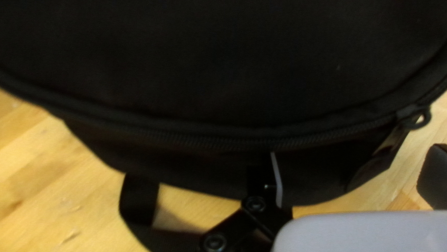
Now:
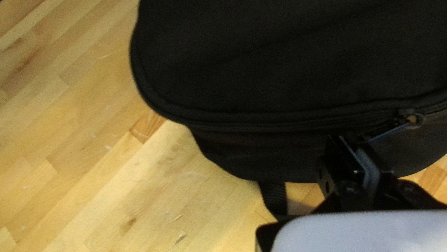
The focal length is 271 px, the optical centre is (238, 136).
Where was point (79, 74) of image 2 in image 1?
hidden
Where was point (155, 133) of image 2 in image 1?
hidden
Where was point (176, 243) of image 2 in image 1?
[64, 243]
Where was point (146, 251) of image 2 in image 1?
[23, 246]
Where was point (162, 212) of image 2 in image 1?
[58, 198]
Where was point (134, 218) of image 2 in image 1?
[21, 200]
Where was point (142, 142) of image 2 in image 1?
hidden
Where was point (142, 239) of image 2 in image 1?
[22, 229]
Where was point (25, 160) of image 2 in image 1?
out of view
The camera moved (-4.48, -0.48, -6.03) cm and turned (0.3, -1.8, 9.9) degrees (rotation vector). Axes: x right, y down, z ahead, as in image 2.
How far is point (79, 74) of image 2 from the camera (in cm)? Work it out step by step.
Match in image 1: hidden, so can't triangulate
Depth ≈ 35.4 cm
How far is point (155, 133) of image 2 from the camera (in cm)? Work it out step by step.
Match in image 1: hidden, so can't triangulate
Depth ≈ 30.4 cm
